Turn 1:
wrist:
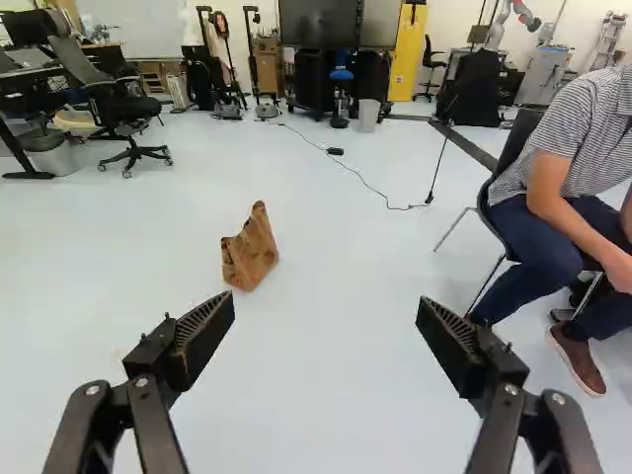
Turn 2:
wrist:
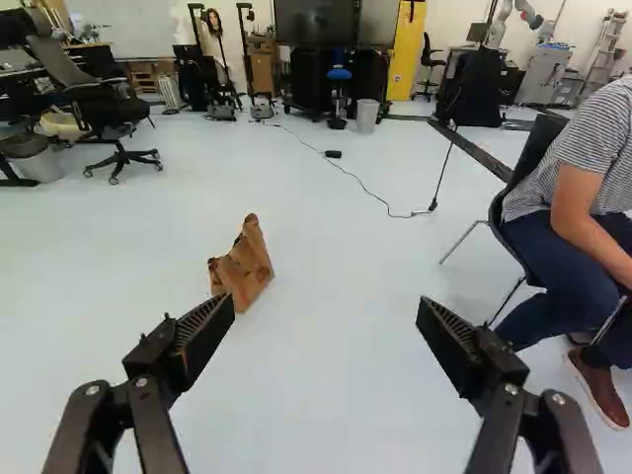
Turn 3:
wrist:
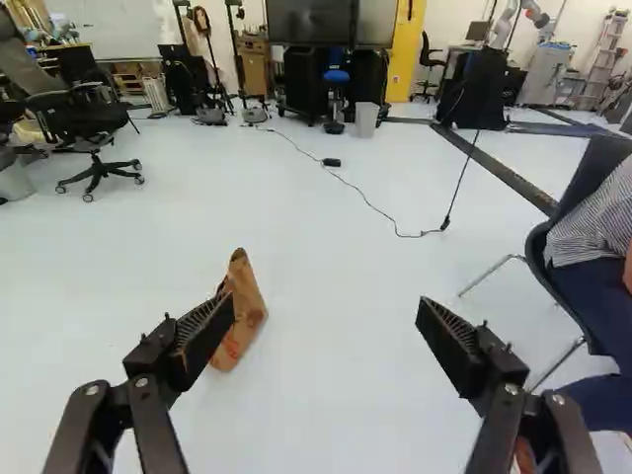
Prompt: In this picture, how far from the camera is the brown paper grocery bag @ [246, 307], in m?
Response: 1.00

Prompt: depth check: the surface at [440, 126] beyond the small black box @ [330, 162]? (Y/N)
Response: Y.

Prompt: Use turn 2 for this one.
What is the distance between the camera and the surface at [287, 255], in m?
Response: 1.49

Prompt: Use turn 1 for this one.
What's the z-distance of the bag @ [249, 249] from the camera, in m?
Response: 1.23

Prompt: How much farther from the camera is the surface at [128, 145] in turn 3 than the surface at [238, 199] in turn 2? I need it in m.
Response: 0.94

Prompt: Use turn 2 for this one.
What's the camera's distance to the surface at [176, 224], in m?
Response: 1.72

